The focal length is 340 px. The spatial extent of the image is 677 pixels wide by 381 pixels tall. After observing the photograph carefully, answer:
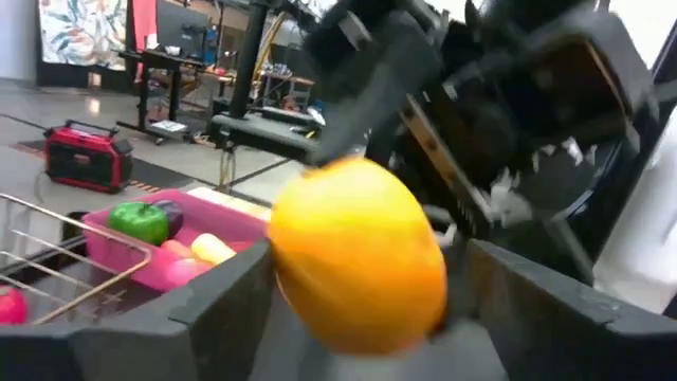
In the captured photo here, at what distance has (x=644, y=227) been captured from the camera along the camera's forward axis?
3.309 meters

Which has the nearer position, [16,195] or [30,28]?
[16,195]

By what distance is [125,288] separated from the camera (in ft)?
1.496

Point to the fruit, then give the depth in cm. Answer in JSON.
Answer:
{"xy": [358, 254], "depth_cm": 9.8}

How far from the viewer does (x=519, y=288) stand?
0.079 metres

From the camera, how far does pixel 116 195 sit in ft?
8.558

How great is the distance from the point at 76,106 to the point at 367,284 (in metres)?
5.680

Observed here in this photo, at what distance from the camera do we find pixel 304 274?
100mm

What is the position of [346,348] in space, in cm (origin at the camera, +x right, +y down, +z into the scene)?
(0.2, 4.8, 10.6)

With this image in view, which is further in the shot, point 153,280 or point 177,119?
point 177,119

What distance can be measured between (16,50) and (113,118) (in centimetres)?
174.1

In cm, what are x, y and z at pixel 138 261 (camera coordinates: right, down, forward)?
(-27.3, 9.1, 45.7)

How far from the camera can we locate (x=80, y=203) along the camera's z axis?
237.4 cm

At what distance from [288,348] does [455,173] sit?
0.351 metres

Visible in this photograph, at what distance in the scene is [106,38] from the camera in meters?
4.943

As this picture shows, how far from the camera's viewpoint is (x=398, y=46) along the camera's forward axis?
0.464 ft

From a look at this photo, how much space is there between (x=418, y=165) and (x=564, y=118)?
6.8 cm
